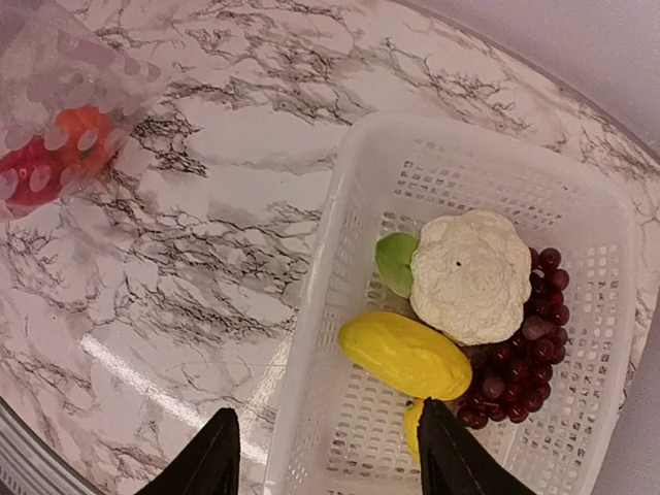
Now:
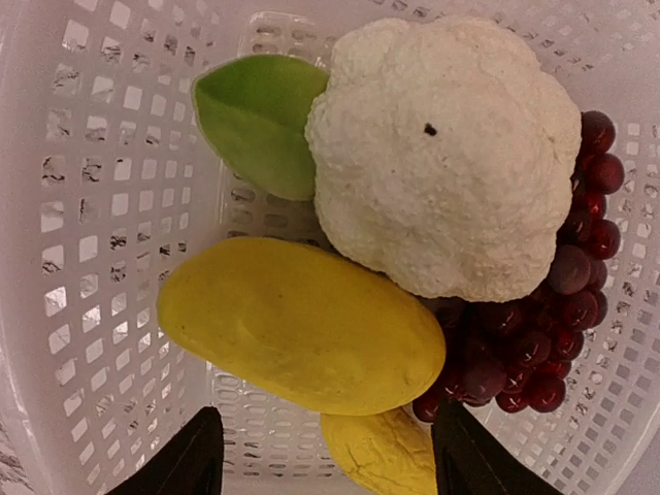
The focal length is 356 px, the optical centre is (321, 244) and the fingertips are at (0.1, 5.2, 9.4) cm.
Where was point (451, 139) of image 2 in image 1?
[466, 266]
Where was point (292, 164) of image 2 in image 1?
[403, 279]
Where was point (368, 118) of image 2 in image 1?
[435, 260]
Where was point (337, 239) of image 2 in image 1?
[421, 312]
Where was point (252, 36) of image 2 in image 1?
[381, 216]
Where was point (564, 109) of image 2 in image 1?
[519, 250]
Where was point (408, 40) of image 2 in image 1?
[452, 228]
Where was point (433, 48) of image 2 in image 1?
[461, 231]
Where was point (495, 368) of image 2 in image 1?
[498, 380]
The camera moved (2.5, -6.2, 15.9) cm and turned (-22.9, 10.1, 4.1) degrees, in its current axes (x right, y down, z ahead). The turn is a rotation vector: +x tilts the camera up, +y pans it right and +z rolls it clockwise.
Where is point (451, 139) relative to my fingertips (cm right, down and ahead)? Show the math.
Match in image 1: (466, 266)
Lens distortion: too large to triangulate
Estimated depth: about 8.9 cm
Right of the camera: about 3.5 cm
Down from the camera: about -2.8 cm
Offset = (right, down, depth) - fingertips = (3.5, -2.8, 8.9) - (0.1, 5.2, 9.4) = (3.4, -8.0, -0.5) cm
Would the fingertips close on that exact spot? no
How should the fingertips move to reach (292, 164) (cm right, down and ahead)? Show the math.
Match in image 1: (403, 279)
Lens distortion: too large to triangulate
Estimated depth: about 12.3 cm
Right of the camera = (x - centre x) * depth / focal length = (292 - 321) * 12.3 / 356 = -1.0 cm
Down from the camera = (y - centre y) * depth / focal length = (164 - 244) * 12.3 / 356 = -2.8 cm
Offset = (right, down, depth) - fingertips = (-1.0, -2.8, 12.3) - (0.1, 5.2, 9.4) = (-1.1, -8.0, 2.9) cm
Would the fingertips close on that exact spot? no
